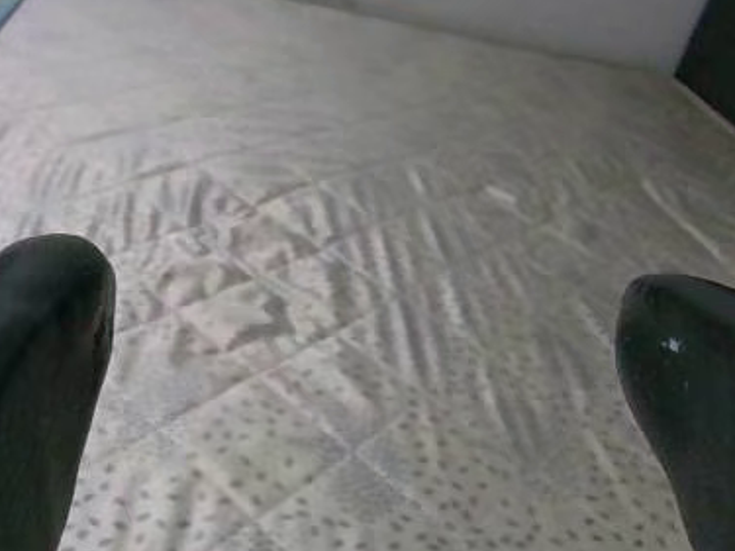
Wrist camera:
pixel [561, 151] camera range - 1184 mm
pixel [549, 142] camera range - 1203 mm
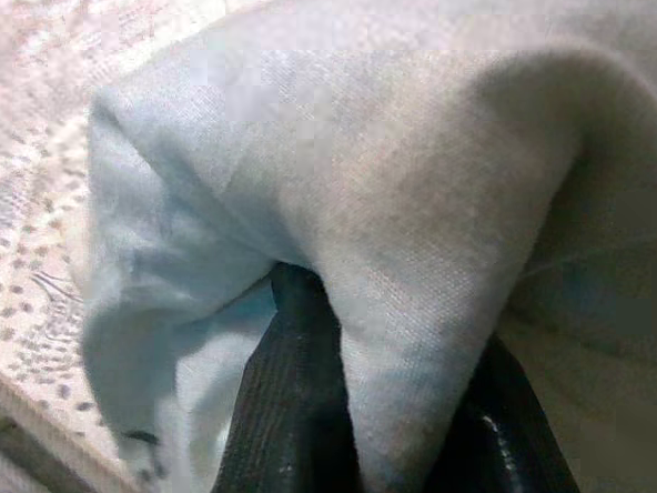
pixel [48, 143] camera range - 409 mm
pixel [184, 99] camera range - 70 mm
